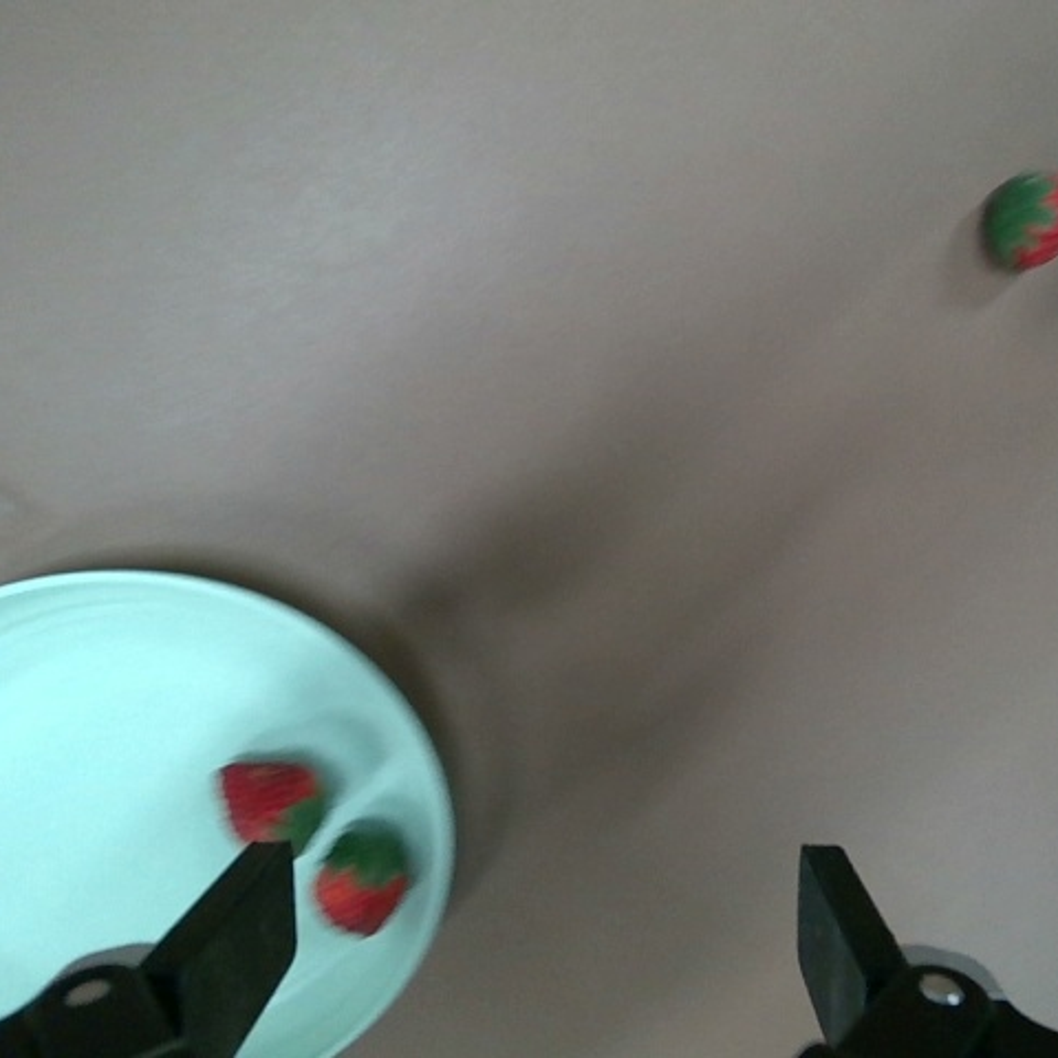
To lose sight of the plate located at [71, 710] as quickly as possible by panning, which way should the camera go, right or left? Right.
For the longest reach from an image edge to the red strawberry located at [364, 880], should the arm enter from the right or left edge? Right.
